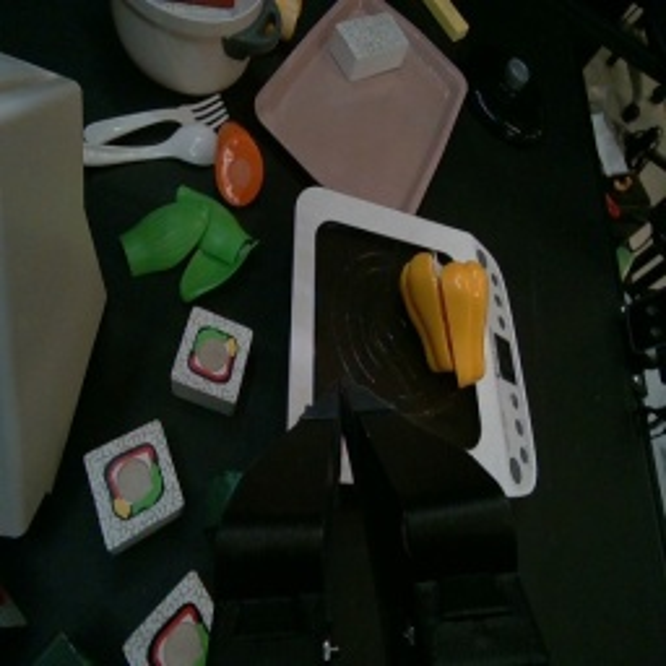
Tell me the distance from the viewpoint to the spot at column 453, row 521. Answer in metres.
about 0.072 metres
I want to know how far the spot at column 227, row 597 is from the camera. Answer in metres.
about 0.070 metres
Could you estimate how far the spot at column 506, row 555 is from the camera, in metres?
about 0.071 metres
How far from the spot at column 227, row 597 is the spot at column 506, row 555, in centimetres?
about 4.9 centimetres
